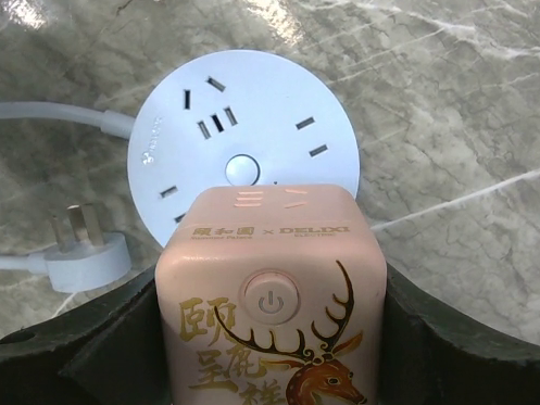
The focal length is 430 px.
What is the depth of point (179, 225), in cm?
11.6
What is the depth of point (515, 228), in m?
0.215
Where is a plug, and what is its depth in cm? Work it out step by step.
Position in the image: (90, 260)
Edges: (52, 285), (102, 232)
Span in pixels = √((102 − 52)² + (285 − 232)²) = 73 px
Physical span ≈ 3.4 cm
Depth = focal length × physical span / span in pixels = 430 × 3.4 / 73 = 20.0 cm
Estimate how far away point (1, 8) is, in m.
0.199
